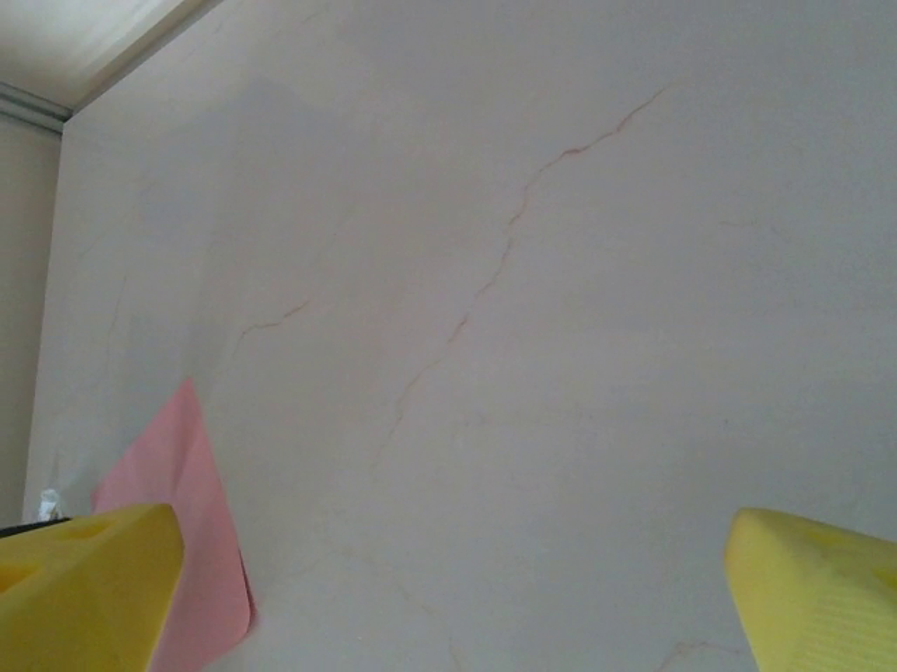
- The pink paper seen at x=166, y=465: nearer than 900mm to the end effector's fingertips? Return JSON.
- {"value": true}
